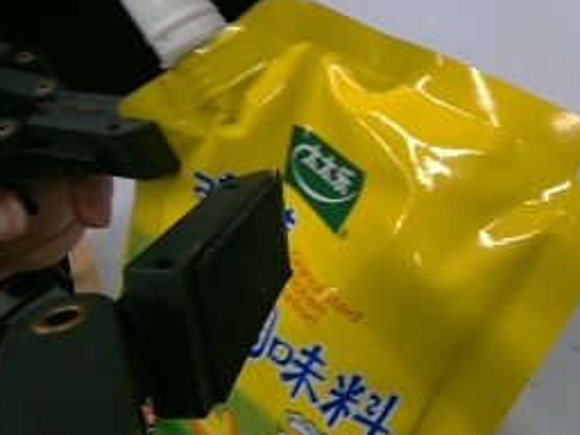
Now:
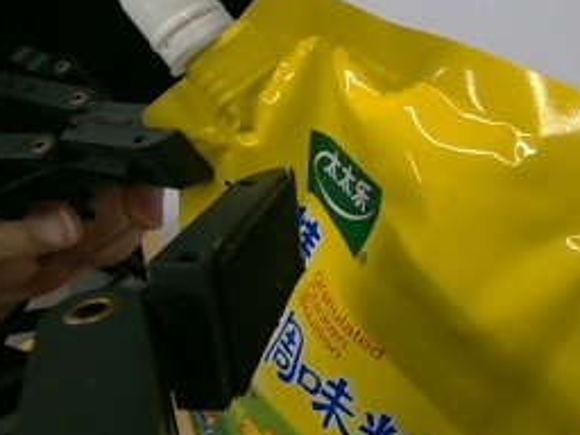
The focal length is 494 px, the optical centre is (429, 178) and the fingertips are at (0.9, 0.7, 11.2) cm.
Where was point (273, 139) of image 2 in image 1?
[255, 131]
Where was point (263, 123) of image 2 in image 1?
[249, 116]
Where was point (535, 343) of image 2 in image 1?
[491, 301]
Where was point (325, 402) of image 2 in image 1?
[295, 370]
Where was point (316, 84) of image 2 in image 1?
[302, 85]
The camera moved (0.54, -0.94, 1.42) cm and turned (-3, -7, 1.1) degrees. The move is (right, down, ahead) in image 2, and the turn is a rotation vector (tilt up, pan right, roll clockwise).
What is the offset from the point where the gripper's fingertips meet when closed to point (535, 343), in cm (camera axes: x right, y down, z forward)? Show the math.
Match in image 1: (491, 301)
Lens distortion: small
Without the rotation = (491, 301) rotated by (3, 7, -1.1) degrees = (555, 275)
Shift in y = 275 - 343 = -68 px
Pixels from centre = 275 - 178 = 97 px
Depth = (focal length * move down - pixels from centre * move ahead) / shift = (494 * (-0.94) - 97 * 1.42) / (-68) = (-464.36 - 137.74) / (-68) = -602.1 / (-68) = 8.9 cm
Right of the camera = (x - centre x) * depth / focal length = (535 - 429) * 8.9 / 494 = 1.9 cm
Down from the camera = (y - centre y) * depth / focal length = (343 - 178) * 8.9 / 494 = 3.0 cm
From the fingertips = (right, down, depth) - fingertips = (1.9, 3.0, 8.9) - (0.9, 0.7, 11.2) = (1.0, 2.3, -2.3) cm
Would closing now pinch that exact spot? maybe
